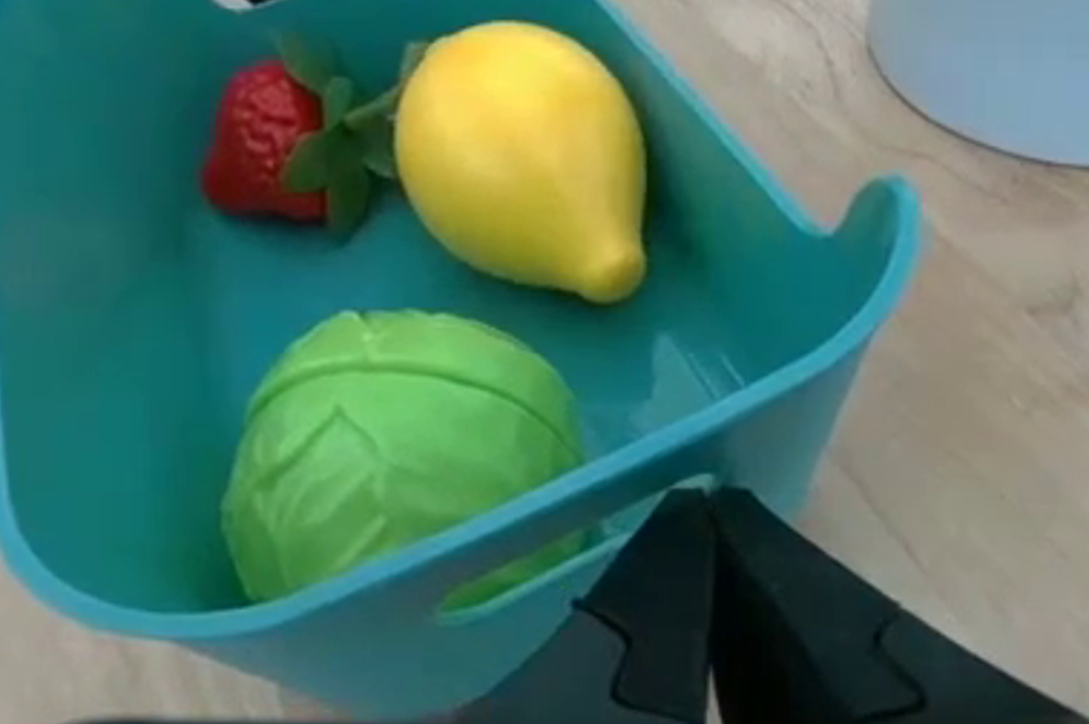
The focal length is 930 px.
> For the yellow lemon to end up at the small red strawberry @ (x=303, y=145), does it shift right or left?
Left
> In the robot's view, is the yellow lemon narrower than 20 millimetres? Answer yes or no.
No
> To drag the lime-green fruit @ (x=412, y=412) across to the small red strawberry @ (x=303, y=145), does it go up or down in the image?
Up
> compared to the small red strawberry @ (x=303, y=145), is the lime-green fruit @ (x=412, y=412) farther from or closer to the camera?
Closer
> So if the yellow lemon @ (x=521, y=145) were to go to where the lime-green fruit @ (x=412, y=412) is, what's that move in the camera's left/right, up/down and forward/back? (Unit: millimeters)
Left 11 millimetres, down 43 millimetres, back 34 millimetres
